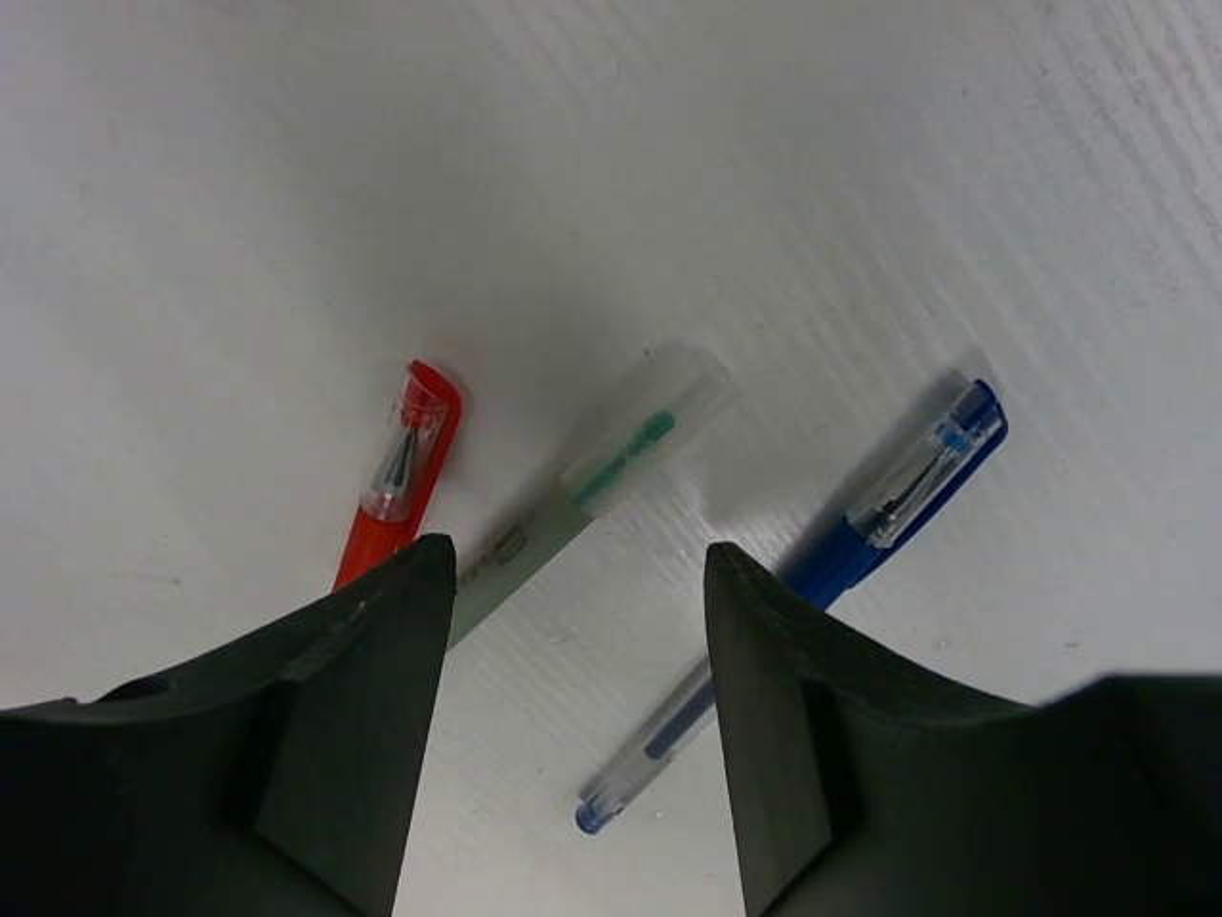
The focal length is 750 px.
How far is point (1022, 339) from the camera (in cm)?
13.2
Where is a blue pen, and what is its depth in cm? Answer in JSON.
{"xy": [936, 467], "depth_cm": 13.9}
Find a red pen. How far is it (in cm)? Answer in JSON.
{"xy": [426, 415], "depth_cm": 14.8}
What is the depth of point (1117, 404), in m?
0.135
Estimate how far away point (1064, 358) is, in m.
0.132
